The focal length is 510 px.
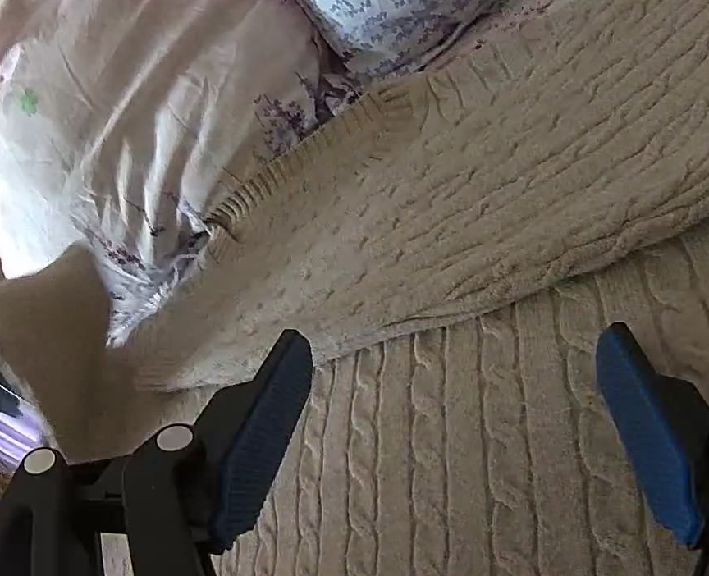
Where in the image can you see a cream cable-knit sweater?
(539, 410)

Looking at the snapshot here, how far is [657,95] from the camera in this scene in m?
0.133

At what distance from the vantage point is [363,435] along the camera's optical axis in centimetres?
17.2

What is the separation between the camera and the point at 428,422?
0.154 m

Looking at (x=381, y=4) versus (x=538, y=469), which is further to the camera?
(x=381, y=4)

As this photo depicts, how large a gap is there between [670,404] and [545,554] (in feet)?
0.170

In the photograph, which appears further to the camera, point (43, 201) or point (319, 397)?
point (43, 201)

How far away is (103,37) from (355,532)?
358 mm

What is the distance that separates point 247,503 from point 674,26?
0.193 meters

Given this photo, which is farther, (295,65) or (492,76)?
(295,65)

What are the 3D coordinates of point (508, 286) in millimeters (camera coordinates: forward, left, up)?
(150, -47, 0)

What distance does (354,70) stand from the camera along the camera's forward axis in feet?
1.110

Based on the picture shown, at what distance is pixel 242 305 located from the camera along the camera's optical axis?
0.303 m

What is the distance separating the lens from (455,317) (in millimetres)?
166

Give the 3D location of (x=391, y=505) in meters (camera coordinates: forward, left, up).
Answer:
(0.147, -0.009, -0.068)

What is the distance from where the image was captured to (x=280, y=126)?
1.110 ft

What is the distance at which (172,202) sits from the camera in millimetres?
383

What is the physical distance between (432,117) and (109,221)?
29.6 cm
